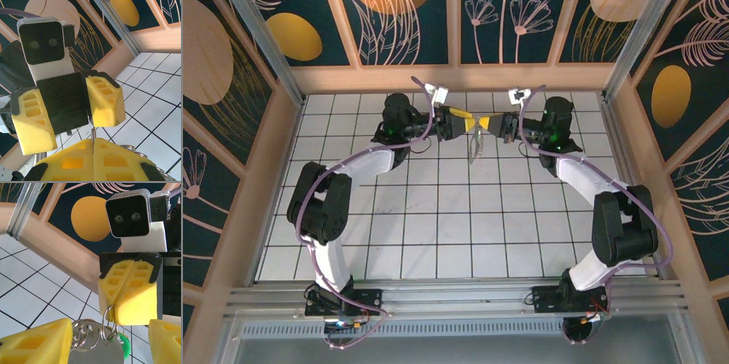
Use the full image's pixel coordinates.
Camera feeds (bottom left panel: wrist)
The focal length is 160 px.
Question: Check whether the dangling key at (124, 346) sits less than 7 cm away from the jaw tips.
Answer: yes

